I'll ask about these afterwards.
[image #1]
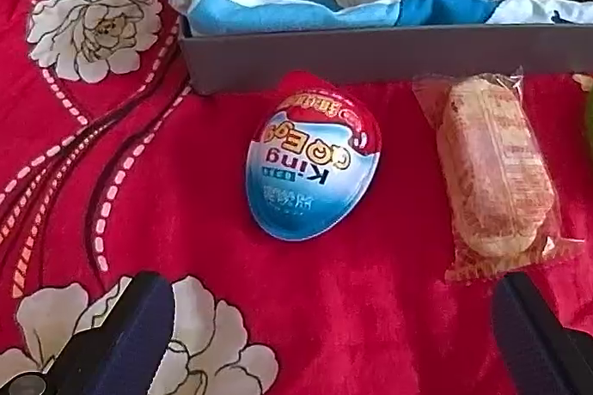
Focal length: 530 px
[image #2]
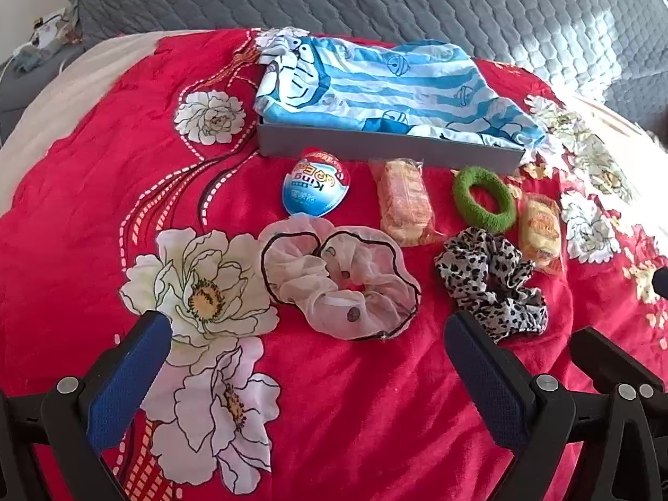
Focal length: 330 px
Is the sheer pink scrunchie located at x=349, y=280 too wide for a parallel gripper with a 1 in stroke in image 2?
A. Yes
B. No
A.
